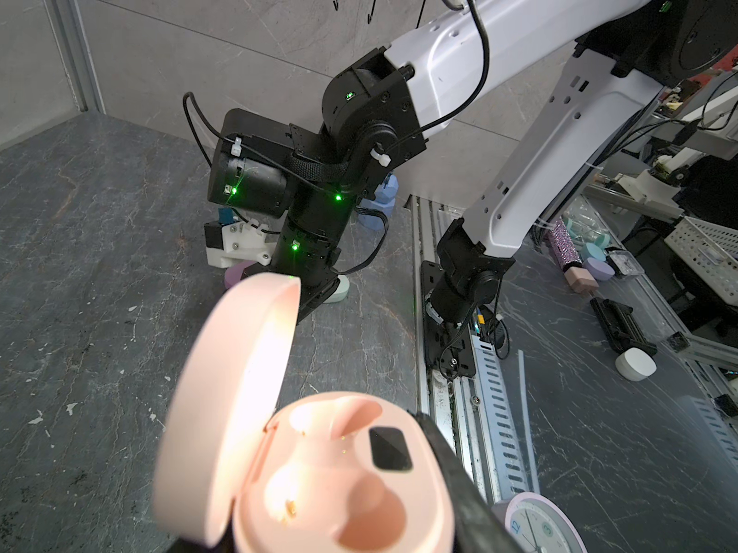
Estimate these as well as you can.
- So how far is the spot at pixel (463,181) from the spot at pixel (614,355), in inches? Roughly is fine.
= 16
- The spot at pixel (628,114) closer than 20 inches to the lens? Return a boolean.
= True
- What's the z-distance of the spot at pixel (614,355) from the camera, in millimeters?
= 563
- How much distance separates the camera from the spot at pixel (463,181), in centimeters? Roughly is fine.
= 71
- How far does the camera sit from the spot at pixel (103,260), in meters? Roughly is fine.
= 0.38
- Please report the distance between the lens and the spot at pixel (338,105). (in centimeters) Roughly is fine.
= 23
